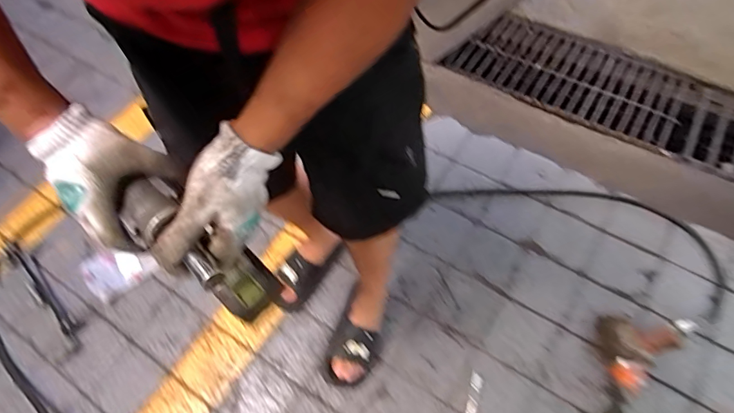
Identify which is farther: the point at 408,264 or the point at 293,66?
the point at 408,264

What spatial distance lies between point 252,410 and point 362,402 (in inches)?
10.43

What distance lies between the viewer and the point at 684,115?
1545 millimetres

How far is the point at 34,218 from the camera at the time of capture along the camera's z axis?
4.294 feet

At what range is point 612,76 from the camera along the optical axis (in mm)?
1614

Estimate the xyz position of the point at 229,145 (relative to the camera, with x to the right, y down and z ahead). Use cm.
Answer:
(-12.8, -5.7, 39.4)

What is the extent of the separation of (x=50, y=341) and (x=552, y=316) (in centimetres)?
131.3

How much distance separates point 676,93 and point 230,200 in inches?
69.17

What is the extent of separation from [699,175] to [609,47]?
614 mm

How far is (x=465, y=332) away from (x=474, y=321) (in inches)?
1.50

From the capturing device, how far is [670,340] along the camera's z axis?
1006 millimetres

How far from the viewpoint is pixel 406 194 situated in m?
0.69

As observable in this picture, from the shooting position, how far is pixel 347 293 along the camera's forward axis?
114.6 centimetres

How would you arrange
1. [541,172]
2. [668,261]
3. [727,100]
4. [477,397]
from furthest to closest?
[727,100] > [541,172] > [668,261] > [477,397]

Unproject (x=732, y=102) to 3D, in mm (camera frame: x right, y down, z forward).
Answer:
(1259, -360, 1454)

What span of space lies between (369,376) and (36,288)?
96.0 centimetres

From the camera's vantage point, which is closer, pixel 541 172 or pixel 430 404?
pixel 430 404

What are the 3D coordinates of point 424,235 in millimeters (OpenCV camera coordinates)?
(166, 83, 1213)

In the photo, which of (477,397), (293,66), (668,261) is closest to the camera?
(293,66)

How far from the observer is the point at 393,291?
112.5 cm

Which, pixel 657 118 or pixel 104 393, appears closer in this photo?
pixel 104 393

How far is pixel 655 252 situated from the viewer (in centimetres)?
115.0

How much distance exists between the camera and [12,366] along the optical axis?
1.10 meters
